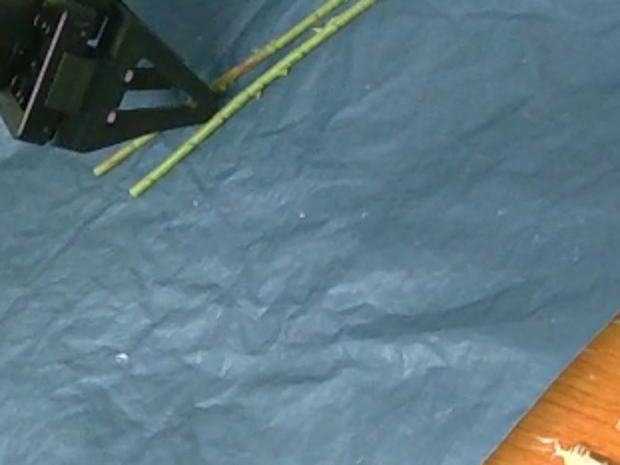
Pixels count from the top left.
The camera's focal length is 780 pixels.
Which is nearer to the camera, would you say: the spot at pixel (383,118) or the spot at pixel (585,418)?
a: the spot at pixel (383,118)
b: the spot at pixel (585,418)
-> b
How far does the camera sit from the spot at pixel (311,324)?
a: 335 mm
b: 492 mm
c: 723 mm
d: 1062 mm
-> a
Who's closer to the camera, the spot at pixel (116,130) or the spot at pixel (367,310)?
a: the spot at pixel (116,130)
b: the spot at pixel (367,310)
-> b
